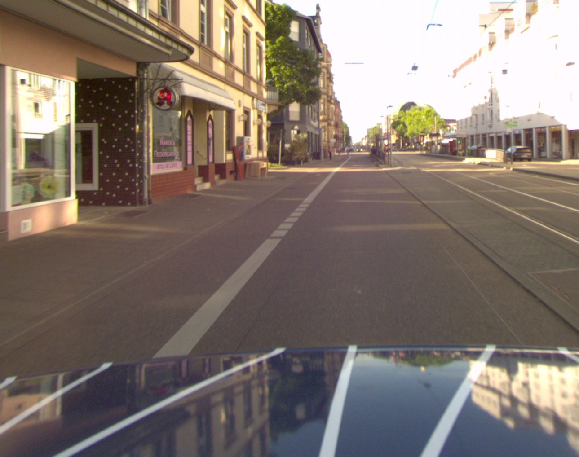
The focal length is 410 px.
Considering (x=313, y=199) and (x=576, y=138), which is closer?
(x=313, y=199)

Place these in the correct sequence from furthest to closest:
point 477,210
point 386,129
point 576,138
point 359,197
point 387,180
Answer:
point 576,138
point 386,129
point 387,180
point 359,197
point 477,210

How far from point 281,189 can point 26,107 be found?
10.0m

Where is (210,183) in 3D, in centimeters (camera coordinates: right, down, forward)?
(-272, -169, 1541)

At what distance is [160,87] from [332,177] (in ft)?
40.2

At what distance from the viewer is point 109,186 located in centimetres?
1070

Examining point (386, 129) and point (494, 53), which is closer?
point (386, 129)

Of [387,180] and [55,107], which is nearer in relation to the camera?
[55,107]

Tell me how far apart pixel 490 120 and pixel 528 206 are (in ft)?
171

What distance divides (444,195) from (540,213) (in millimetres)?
3320

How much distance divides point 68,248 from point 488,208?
9.45 meters

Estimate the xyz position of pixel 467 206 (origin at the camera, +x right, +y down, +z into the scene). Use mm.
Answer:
(4604, -524, 10068)

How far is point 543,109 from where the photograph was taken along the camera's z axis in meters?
38.6

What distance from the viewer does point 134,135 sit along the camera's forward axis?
10367mm

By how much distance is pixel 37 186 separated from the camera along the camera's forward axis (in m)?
8.08

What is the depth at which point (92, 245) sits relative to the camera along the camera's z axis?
7.67 meters

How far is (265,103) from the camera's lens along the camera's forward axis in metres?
23.2

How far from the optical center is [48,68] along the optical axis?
7.49m

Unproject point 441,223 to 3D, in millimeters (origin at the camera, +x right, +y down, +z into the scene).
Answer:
(3224, -94, 8380)

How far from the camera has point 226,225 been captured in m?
9.55

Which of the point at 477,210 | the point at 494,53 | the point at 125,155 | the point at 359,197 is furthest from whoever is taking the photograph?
the point at 494,53

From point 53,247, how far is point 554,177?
760 inches

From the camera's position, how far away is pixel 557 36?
33.9m
